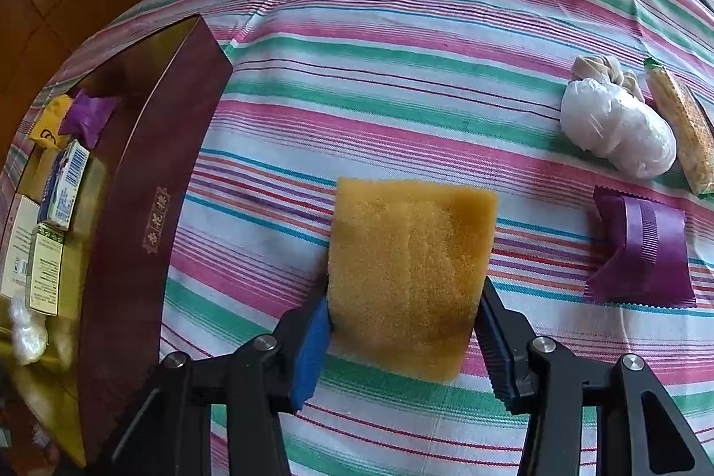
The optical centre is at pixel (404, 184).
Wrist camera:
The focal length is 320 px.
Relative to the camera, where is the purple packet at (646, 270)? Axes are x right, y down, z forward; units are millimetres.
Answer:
(99, 29, 98)
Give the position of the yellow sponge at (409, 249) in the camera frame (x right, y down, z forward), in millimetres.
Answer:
(2, 17, 105)
